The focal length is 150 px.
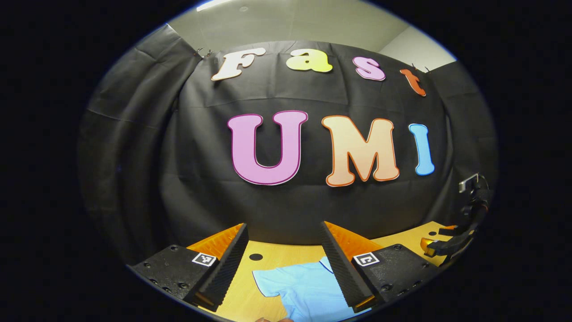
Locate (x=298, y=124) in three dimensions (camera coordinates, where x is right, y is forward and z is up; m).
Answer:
(0.047, 0.491, 0.152)

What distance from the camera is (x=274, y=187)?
19.75 inches

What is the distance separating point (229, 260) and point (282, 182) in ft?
1.40

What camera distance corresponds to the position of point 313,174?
1.598 ft

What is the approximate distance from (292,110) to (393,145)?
1.428ft

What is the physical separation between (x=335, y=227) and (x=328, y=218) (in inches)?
16.06

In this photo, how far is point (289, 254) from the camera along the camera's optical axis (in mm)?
445

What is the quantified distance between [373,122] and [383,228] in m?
0.50

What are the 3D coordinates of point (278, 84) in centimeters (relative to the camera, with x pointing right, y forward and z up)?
(-3.1, 55.4, 39.7)

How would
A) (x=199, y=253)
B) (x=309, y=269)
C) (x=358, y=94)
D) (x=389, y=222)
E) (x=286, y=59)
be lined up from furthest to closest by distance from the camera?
1. (x=286, y=59)
2. (x=358, y=94)
3. (x=389, y=222)
4. (x=309, y=269)
5. (x=199, y=253)

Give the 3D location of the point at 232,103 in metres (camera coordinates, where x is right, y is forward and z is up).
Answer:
(-0.239, 0.559, 0.298)

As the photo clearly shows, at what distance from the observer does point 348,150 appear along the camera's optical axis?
474mm

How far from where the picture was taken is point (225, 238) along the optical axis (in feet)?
0.34

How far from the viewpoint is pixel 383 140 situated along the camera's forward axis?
1.511ft

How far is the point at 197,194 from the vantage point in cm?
53.7

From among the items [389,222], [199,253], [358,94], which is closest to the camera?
[199,253]

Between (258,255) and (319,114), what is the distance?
657 millimetres

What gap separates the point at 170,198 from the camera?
512 mm

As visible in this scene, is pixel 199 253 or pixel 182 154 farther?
pixel 182 154

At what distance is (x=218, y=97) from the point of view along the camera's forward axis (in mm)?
582

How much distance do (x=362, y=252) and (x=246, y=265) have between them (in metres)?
0.48

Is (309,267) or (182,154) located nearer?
(309,267)
